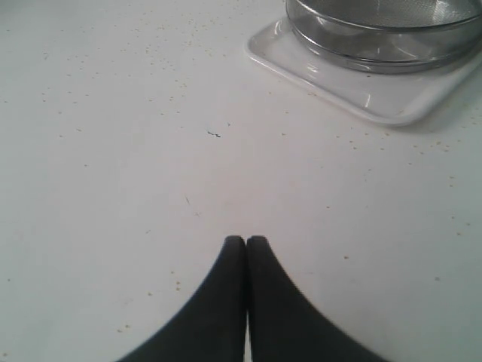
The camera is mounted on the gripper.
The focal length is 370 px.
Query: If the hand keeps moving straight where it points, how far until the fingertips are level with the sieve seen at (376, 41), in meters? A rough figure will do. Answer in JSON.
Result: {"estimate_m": 0.23}
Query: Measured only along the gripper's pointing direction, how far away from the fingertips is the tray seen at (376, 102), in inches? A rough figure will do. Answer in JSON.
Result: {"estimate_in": 8}
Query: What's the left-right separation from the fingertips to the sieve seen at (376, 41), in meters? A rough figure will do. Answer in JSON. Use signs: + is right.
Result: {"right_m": 0.11}
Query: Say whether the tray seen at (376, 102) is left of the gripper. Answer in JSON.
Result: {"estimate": false}
